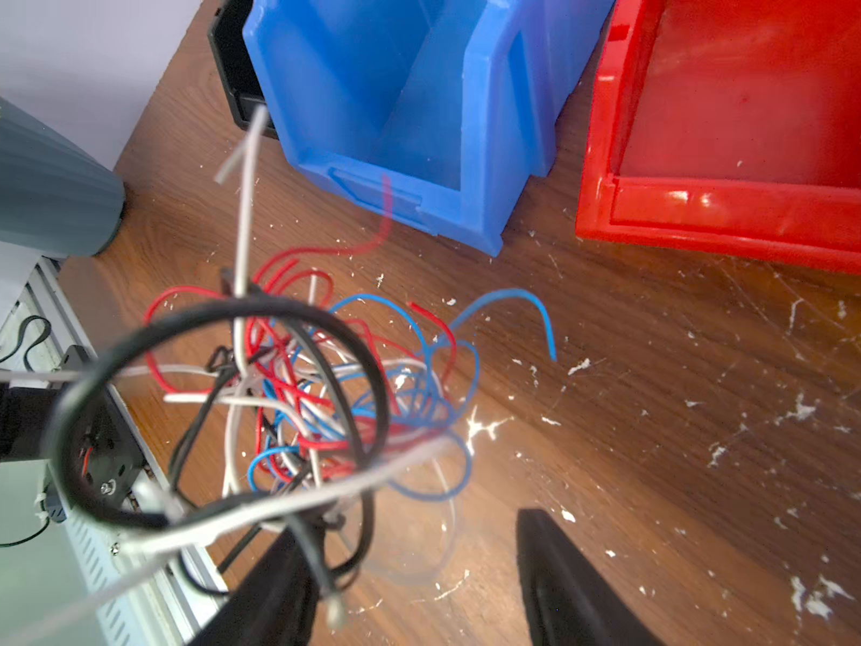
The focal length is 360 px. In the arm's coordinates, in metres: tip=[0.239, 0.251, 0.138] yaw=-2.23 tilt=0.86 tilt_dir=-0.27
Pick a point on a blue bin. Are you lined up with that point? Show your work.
Blue bin: at (422, 92)
Where the gripper would land if lowered straight down: (492, 489)
Offset right in the picture ≈ -0.037 m
Offset up in the picture ≈ 0.273 m
Picture right, in the arm's axes = (cos(yaw), sin(yaw)) = (cos(-2.23), sin(-2.23)) = (-0.612, -0.790)
Picture up, in the arm's axes = (-sin(yaw), cos(yaw)) = (0.790, -0.612)
Move = offset right · picture right + offset up · picture up = -0.037 · (-0.612, -0.790) + 0.273 · (0.790, -0.612) = (0.238, -0.138) m
New position = tip + move = (0.239, 0.251) + (0.238, -0.138) = (0.477, 0.113) m
Length of the move = √(0.238² + (-0.138)²) = 0.275 m
Lined up (within 0.02 m)? 0.275 ≥ 0.02, so no
